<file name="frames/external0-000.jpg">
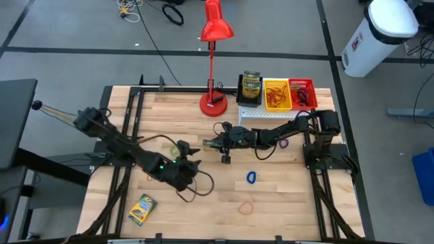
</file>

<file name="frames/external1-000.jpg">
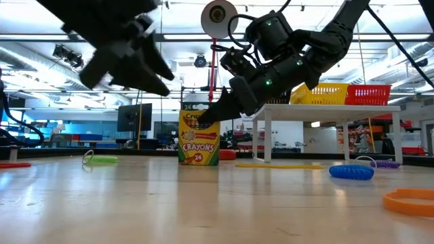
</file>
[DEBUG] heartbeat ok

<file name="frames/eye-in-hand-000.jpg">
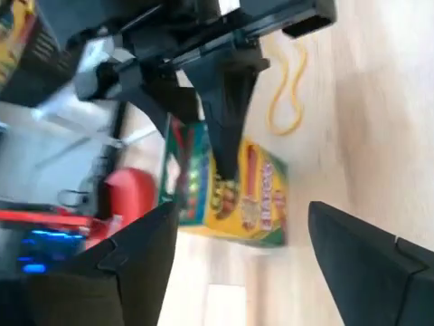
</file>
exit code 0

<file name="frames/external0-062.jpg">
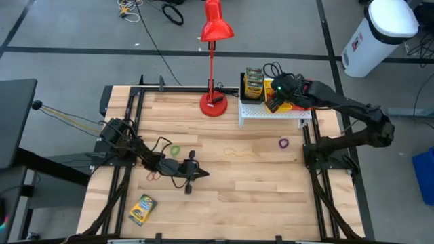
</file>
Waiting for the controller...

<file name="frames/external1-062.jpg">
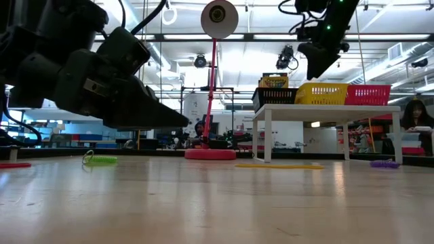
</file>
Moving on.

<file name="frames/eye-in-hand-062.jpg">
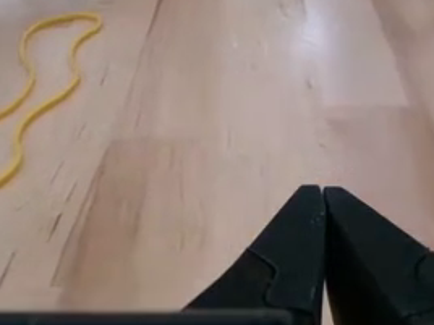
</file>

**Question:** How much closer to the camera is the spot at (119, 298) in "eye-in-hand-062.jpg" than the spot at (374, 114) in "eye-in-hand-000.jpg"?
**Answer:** 43 millimeters

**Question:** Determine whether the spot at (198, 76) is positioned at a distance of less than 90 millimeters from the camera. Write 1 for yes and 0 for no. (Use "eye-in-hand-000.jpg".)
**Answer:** 0

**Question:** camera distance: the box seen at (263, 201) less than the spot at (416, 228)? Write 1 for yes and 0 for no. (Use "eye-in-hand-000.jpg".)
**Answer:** 0

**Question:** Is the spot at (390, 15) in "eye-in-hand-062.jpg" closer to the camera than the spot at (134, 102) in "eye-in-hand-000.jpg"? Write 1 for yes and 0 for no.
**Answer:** 0

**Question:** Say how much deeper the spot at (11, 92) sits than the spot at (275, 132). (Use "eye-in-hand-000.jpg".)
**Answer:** 81 millimeters

